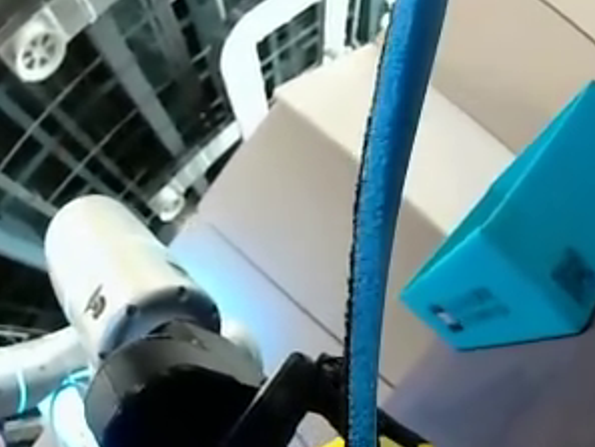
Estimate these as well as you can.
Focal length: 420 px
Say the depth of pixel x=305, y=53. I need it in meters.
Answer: 6.302 m.
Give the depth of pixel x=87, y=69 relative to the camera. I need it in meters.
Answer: 4.571 m.
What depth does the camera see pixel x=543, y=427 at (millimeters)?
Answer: 260 mm.
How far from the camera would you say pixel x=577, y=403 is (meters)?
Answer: 0.242 m.
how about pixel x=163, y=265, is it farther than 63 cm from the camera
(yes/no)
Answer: No.
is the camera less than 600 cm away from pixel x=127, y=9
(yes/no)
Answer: Yes.
